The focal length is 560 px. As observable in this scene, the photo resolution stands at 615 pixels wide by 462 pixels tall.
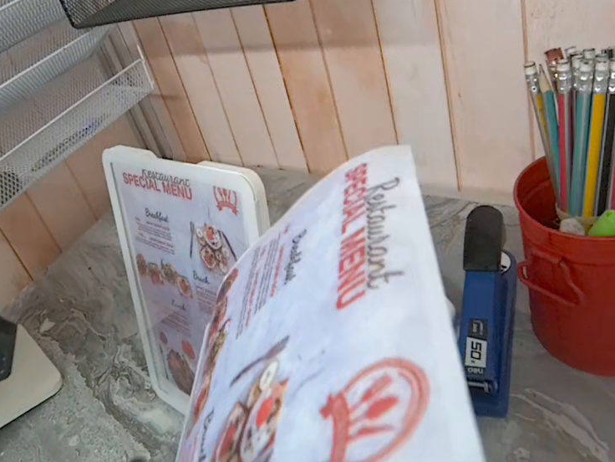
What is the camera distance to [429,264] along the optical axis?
0.101 metres

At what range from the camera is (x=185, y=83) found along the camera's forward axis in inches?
31.38

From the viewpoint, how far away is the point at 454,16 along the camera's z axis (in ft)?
1.760

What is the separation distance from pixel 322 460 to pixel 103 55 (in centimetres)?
72.2

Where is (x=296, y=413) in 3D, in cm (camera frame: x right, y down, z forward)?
(-0.3, 2.9, 10.0)

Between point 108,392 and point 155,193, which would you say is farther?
point 108,392

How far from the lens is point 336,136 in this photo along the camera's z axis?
27.60 inches

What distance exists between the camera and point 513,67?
1.761 ft

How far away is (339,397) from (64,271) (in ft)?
2.340

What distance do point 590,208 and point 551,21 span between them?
184 mm

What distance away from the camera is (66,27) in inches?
25.58

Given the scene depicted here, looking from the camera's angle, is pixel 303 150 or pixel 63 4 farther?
pixel 303 150

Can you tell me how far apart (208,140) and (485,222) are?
1.608 ft

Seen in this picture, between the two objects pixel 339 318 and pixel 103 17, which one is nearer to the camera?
pixel 339 318

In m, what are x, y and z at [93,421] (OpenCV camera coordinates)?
(-0.203, 0.163, 0.521)

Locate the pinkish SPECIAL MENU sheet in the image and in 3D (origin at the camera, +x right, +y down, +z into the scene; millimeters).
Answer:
[343, 368], at (5, 21, 98)

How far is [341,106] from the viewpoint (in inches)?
26.38

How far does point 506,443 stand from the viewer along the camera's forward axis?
1.338ft
